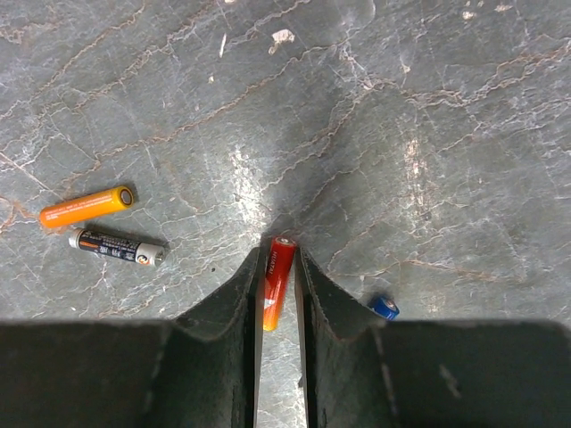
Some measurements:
Where along the depth axis is the spot at (78, 156), counting from the camera?
[A] 26.3 cm
[B] 5.4 cm
[C] 9.2 cm
[D] 15.5 cm
Answer:
D
Is the gap between the camera and the spot at (350, 113) smaller than 20 cm?
[A] No
[B] Yes
Answer:
B
Tell me whether the spot at (62, 135) is closer to the camera than the spot at (211, 44).
[A] Yes
[B] No
Answer:
B
Give the depth of the spot at (346, 273) relative to the camera.
[A] 8.8 cm
[B] 15.2 cm
Answer:
B
Depth reading at the spot at (554, 132)?
[A] 12.4 cm
[B] 54.6 cm
[C] 26.0 cm
Answer:
A
the depth at the spot at (295, 24)?
[A] 3.0 cm
[B] 1.5 cm
[C] 6.2 cm
[D] 12.7 cm
Answer:
D
